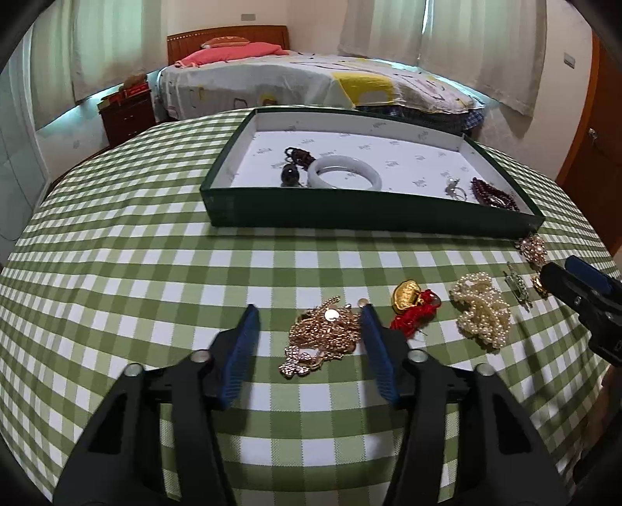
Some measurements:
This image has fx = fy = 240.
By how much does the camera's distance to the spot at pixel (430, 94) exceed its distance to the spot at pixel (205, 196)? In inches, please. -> 23.2 inches
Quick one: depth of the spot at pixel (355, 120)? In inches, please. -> 11.7 inches
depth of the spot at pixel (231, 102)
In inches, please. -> 28.0 inches
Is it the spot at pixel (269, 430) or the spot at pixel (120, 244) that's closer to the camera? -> The spot at pixel (269, 430)
